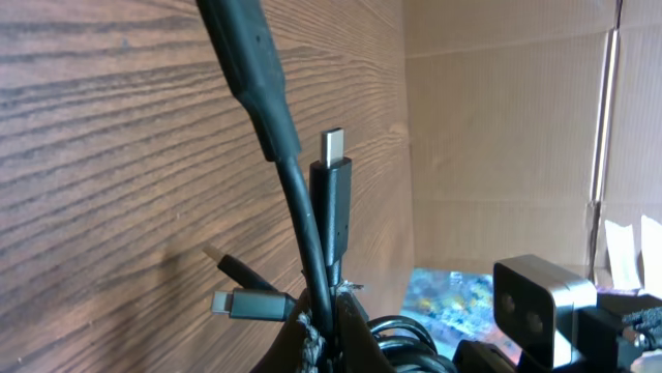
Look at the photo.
What is the distance between the camera and the brown cardboard wall @ [497, 123], in inches? 32.1
What's the z-distance of the spot at [603, 295] from the camera, in inches? 6.0
Between the spot at [443, 253] and the spot at [631, 195], which is nearer the lens? spot at [631, 195]
From the camera's point of view, which is nearer: the spot at [243, 255] or the spot at [110, 285]? spot at [110, 285]
Calculate the distance from the spot at [110, 285] to the brown cardboard wall @ [497, 123]. (in inches) 33.8
So how far away from us is the spot at [633, 102] in this picture, in inches? 28.1
Could you estimate how far the spot at [507, 190] is from the camera, in inches? 33.4
